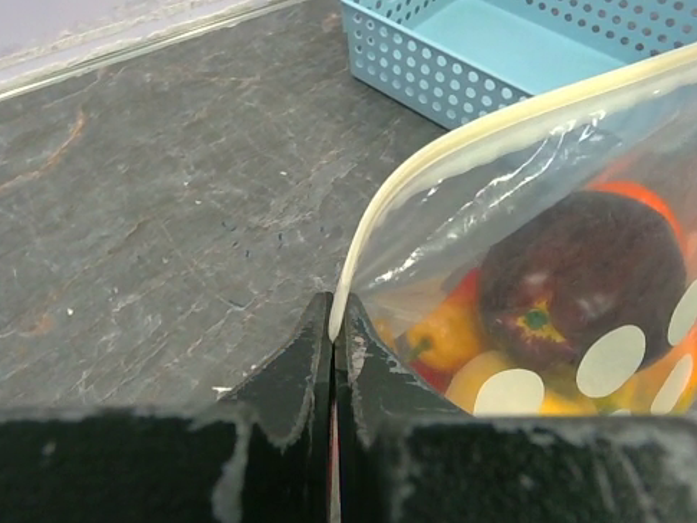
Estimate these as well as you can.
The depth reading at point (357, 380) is 3.5in.
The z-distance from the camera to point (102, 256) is 16.3in.
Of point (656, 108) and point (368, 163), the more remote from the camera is point (368, 163).
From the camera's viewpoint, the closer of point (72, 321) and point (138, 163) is point (72, 321).
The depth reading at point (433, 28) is 22.3in.
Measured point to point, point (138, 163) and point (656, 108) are 16.0in apart.
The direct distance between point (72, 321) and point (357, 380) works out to 13.8in.
